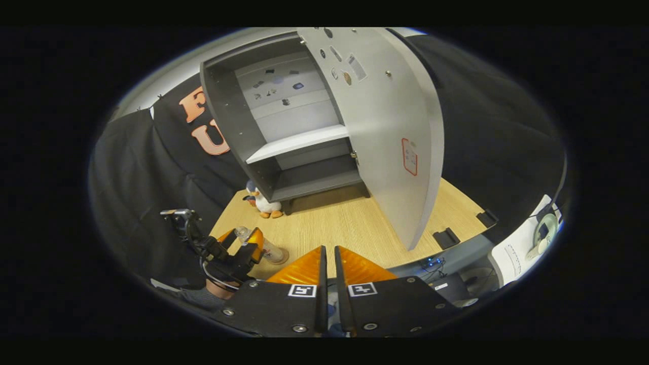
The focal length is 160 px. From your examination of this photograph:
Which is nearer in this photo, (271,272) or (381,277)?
(381,277)

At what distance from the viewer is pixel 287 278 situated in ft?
0.28

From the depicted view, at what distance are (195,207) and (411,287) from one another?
49.29 inches

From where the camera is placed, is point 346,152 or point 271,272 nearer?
point 271,272

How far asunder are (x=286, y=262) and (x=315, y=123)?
2.469 ft

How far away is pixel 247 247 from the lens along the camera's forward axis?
30.5 centimetres

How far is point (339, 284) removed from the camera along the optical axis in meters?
0.08

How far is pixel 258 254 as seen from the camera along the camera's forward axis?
309mm

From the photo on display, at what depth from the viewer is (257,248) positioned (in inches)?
12.41

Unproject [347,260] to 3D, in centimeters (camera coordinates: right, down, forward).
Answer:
(1.9, 6.2, 11.6)

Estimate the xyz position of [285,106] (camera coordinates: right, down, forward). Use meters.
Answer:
(-0.204, -0.517, 0.638)

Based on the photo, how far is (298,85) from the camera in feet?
1.86

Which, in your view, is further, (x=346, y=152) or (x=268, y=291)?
(x=346, y=152)

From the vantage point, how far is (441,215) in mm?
428

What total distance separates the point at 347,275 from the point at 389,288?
1.45 inches

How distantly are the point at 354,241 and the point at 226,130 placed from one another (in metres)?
0.62

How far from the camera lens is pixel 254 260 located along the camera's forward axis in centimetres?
28.6

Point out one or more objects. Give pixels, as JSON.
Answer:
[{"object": "door", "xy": [390, 127]}]
